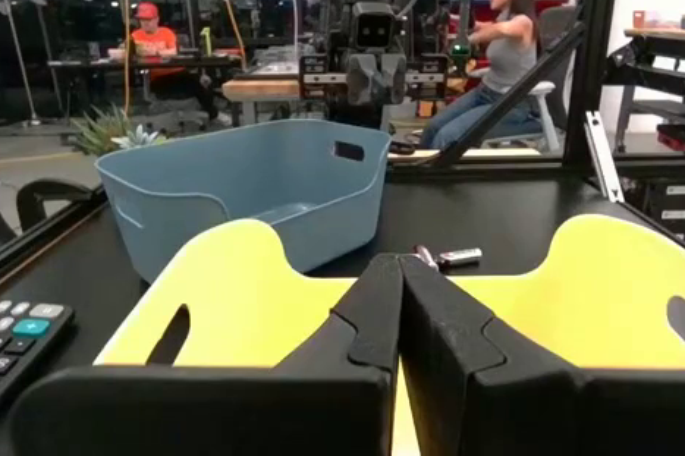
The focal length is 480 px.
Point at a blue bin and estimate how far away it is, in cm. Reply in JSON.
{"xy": [286, 172], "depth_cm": 66.1}
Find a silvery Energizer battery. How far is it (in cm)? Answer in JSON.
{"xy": [453, 258], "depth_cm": 48.7}
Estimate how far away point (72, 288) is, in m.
0.477
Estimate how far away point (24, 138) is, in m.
4.076
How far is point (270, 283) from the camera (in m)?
0.317
